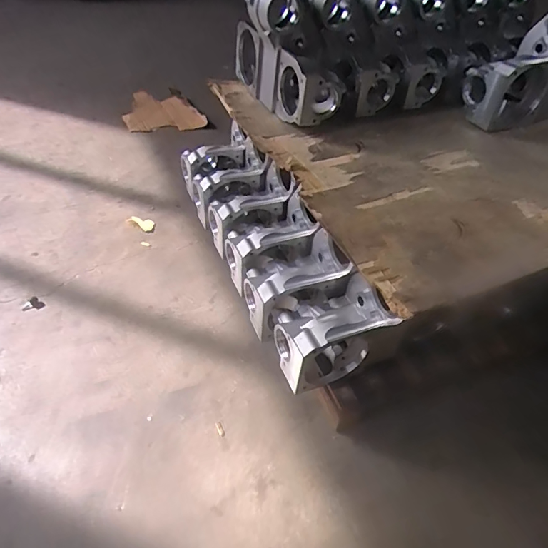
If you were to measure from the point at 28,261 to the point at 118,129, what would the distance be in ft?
3.048

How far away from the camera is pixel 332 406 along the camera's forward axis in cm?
107.1

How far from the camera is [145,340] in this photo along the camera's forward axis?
4.039 ft

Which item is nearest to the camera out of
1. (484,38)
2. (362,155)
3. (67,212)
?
(362,155)

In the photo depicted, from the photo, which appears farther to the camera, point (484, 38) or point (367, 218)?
point (484, 38)

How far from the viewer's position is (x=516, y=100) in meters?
1.268

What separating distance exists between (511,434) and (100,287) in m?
1.240

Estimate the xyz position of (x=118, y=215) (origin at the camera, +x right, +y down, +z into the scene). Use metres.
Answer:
(-0.589, -0.220, 1.634)

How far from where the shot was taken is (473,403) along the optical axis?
1105 millimetres

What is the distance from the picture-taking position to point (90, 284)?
1390 mm

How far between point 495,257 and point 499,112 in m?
0.660

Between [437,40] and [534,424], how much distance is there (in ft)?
3.767

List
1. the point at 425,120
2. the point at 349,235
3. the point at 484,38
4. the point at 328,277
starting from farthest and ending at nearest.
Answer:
the point at 484,38
the point at 425,120
the point at 328,277
the point at 349,235

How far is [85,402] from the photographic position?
1088mm

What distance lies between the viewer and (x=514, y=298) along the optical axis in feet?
3.687

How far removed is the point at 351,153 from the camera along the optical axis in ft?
3.660

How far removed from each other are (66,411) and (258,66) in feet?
3.430

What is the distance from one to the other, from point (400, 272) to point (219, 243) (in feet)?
2.138

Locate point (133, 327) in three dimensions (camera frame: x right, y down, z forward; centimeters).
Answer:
(-40.9, 15.5, 126.0)

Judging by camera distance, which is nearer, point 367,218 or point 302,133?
point 367,218

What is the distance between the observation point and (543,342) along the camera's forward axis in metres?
1.120

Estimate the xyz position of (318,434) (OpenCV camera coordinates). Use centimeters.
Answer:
(10.8, 38.8, 104.2)
